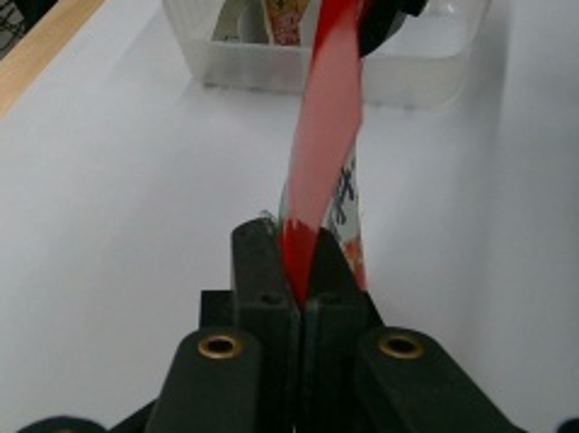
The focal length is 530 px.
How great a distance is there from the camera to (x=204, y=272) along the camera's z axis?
0.326 meters

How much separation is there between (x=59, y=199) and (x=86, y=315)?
0.350 feet

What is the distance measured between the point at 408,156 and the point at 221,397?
327 millimetres

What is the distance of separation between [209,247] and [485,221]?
16.9cm

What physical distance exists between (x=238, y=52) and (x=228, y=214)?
0.421ft

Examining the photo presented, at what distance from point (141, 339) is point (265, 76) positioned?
0.223 meters

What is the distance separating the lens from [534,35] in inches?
17.25

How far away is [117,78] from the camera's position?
18.03 inches

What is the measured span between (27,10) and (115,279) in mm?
1269

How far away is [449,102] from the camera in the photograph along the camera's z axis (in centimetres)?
39.9

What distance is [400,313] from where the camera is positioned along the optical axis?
0.294 metres

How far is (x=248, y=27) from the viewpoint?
15.89 inches

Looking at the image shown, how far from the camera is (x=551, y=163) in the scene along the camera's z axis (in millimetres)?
357

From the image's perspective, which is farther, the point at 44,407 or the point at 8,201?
the point at 8,201

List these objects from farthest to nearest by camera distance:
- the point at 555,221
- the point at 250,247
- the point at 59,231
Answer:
the point at 59,231 → the point at 555,221 → the point at 250,247

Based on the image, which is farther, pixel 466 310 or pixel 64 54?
pixel 64 54

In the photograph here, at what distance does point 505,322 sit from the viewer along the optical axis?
289mm

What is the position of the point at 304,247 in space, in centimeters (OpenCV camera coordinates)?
(0.2, 0.6, 9.3)

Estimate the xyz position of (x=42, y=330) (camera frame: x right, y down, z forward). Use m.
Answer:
(-0.153, 0.071, 0.307)

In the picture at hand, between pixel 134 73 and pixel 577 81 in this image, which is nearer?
pixel 577 81

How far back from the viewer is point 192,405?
6.0 cm

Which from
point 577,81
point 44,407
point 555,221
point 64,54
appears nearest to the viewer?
point 44,407

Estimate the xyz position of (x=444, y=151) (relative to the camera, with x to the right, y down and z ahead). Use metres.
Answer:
(0.102, -0.044, 0.371)
